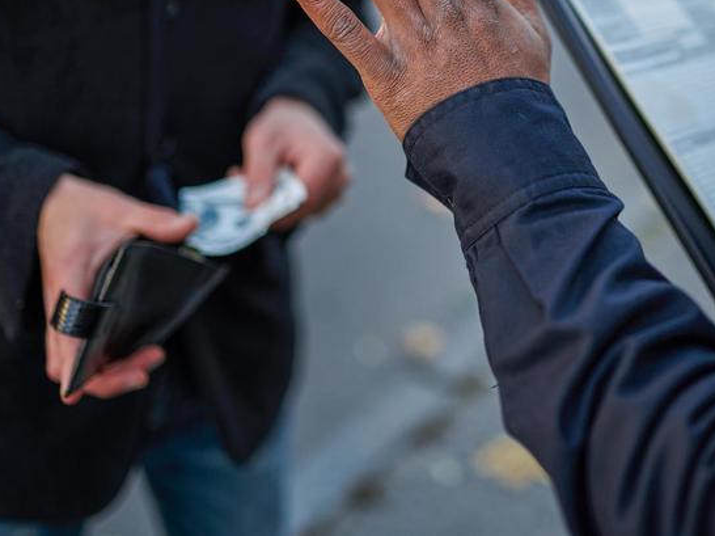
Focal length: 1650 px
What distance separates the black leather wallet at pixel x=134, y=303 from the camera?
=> Roughly 105.0 cm.
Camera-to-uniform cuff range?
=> It's about 80.9 cm away.
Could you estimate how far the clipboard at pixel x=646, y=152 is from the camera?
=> About 92.1 cm.
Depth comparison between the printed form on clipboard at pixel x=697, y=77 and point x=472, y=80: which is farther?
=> The printed form on clipboard at pixel x=697, y=77 is the more distant one.
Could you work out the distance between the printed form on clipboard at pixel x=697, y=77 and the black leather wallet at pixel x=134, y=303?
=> Close to 38.3 cm.
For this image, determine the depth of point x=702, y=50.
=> Its depth is about 100.9 cm.
